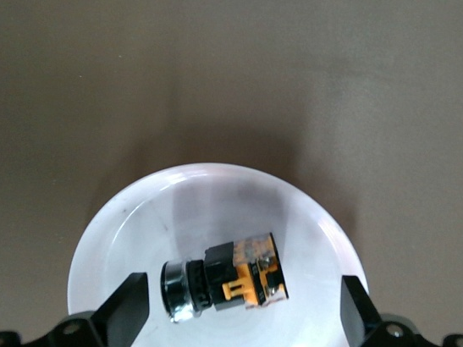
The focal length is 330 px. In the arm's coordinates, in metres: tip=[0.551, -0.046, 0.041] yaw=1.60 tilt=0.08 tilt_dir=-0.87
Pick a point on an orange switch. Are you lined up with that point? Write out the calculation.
Orange switch: at (223, 278)
Spot straight below the gripper: (249, 278)
Error right in the image ≈ -0.013 m
Error up in the image ≈ -0.001 m
Image right, in the arm's axes = (cos(yaw), sin(yaw)) = (cos(1.60), sin(1.60)) = (-0.029, 1.000)
Image up, in the arm's axes = (-sin(yaw), cos(yaw)) = (-1.000, -0.029)
Move = error right * image right + error up * image up = -0.013 * (-0.029, 1.000) + (-0.001) * (-1.000, -0.029) = (0.001, -0.013) m
Target = tip + move = (0.551, -0.046) + (0.001, -0.013) = (0.552, -0.059) m
Length of the move = sqrt(0.001^2 + (-0.013)^2) = 0.013 m
Lined up (within 0.02 m)? 0.013 < 0.02, so yes
